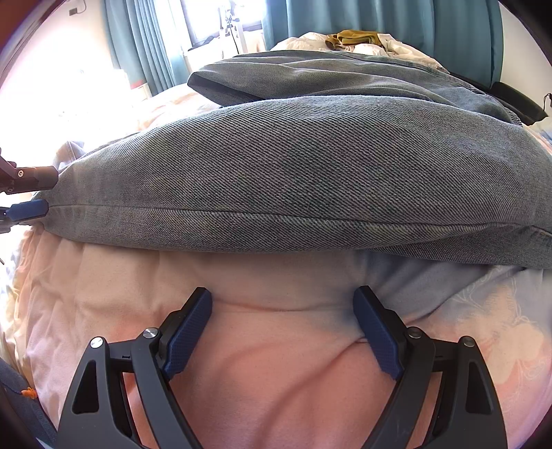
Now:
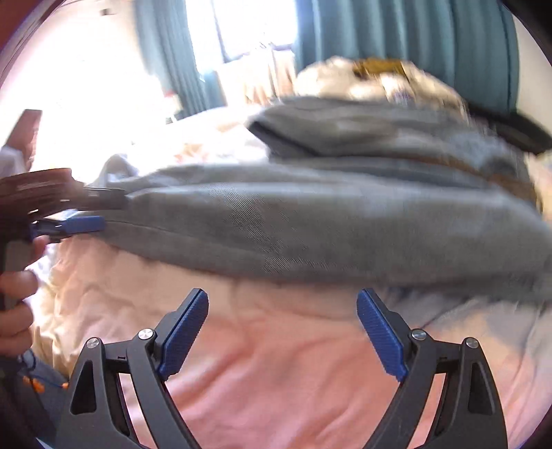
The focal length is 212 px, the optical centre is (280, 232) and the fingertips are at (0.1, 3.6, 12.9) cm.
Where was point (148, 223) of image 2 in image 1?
[74, 200]
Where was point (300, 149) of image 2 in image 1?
[251, 98]
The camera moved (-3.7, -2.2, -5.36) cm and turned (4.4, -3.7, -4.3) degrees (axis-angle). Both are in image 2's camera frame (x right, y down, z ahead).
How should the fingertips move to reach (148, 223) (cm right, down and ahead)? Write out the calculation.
Match in image 1: (74, 200)
Lens distortion: too large to triangulate
Depth ≈ 18.6 cm
Right of the camera ≈ -13.4 cm
Down from the camera ≈ -0.9 cm
Offset = (right, down, depth) - fingertips = (-13.4, -0.9, 18.6) - (0.1, 3.6, 12.9) = (-13.5, -4.5, 5.7) cm
Between the fingers? no
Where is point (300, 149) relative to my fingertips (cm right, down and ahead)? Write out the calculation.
Match in image 1: (251, 98)
Lens distortion: too large to triangulate
Depth ≈ 27.3 cm
Right of the camera ≈ 2.7 cm
Down from the camera ≈ -11.3 cm
Offset = (right, down, depth) - fingertips = (2.7, -11.3, 27.3) - (0.1, 3.6, 12.9) = (2.6, -14.9, 14.4) cm
Between the fingers? no
